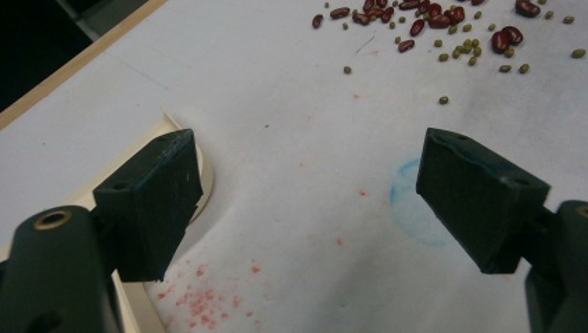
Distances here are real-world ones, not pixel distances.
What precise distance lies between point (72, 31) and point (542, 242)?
1786 mm

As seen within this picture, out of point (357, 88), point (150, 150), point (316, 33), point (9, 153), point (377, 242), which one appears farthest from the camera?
point (9, 153)

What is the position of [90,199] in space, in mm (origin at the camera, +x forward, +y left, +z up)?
(217, 148, -23)

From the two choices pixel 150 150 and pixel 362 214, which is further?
pixel 362 214

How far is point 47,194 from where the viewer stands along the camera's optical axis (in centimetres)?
23.6

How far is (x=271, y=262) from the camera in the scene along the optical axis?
0.506 feet

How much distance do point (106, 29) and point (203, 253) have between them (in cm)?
166.1

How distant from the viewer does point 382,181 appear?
16.2 cm

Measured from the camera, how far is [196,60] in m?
0.282

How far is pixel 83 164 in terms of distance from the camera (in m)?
0.244

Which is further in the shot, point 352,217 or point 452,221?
point 352,217

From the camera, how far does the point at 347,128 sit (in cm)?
18.7

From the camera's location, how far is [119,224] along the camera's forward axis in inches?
2.79

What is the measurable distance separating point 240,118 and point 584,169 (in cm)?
19.4

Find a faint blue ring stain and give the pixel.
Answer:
(416, 201)

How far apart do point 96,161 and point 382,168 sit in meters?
0.222

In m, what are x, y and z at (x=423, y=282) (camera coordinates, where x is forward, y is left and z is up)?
(0.130, -0.056, -0.050)

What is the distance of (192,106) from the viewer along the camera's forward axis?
9.63 inches
